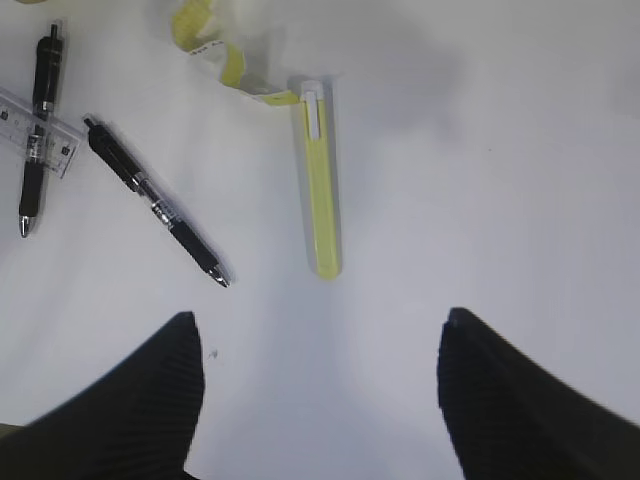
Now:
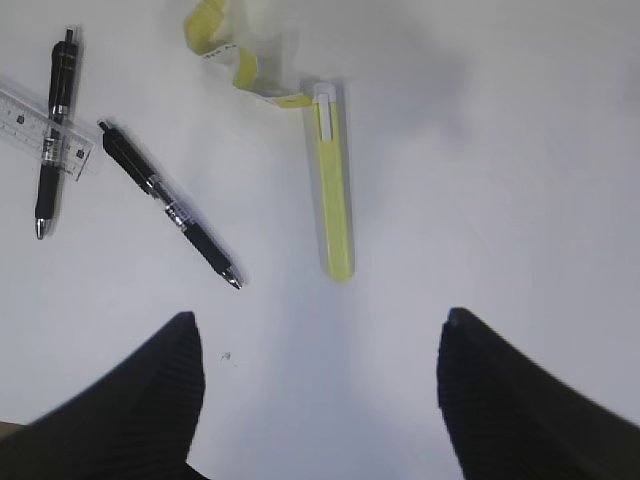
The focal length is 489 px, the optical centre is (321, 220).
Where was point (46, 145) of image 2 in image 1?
[30, 142]
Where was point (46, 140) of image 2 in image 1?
[30, 137]
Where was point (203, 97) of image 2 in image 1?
[190, 94]
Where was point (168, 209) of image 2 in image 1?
[154, 207]
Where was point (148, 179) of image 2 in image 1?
[134, 176]
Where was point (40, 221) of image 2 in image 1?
[24, 219]
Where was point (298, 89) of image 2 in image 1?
[286, 87]
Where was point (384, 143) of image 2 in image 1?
[372, 141]
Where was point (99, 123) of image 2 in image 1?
[84, 120]
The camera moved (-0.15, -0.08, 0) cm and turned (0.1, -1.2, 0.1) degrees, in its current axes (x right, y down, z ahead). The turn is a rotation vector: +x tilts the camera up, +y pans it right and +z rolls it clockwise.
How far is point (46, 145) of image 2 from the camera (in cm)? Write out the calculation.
In image 1: (30, 142)
Lens distortion: small
Corrected for the turn = (30, 142) rotated by (-0.1, 1.2, -0.1) degrees = (44, 144)
Parallax in x = 44 - 46 = -2 px, too small to triangulate
Depth by eye ≈ 34.1 cm
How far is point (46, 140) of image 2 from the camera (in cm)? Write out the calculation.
In image 1: (30, 137)
Lens distortion: small
Corrected for the turn = (30, 137) rotated by (-0.1, 1.2, -0.1) degrees = (44, 139)
Parallax in x = 44 - 46 = -2 px, too small to triangulate
Depth by eye ≈ 34.1 cm
